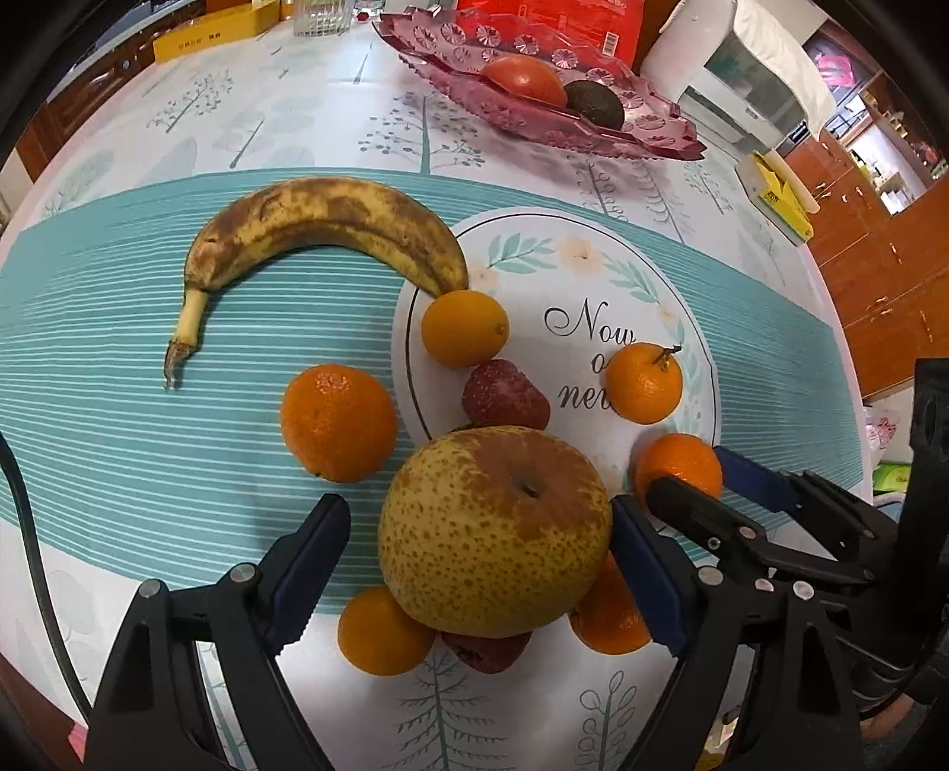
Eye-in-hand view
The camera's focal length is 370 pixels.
Operator: One person says the reddish strawberry-like fruit at <505, 396> is left of the browned banana in the camera view; another says right. Which word did the correct person use: left or right?
Robot: right
Operator: If you traced a finger across the picture starting from its right side, would it hit the browned banana after the reddish strawberry-like fruit at <505, 396>?
Robot: yes
